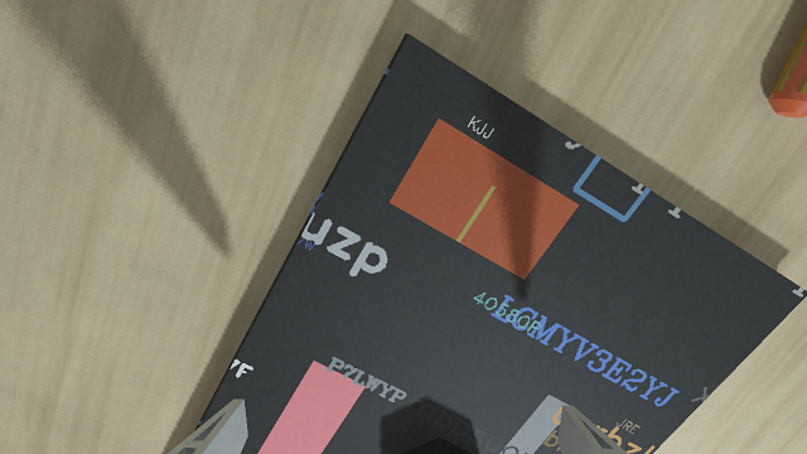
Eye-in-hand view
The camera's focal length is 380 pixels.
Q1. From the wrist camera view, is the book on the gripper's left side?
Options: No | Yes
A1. No

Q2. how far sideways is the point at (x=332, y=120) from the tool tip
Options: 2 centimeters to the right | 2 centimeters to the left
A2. 2 centimeters to the left

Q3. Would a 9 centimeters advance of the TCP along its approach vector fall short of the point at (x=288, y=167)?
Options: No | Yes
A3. No

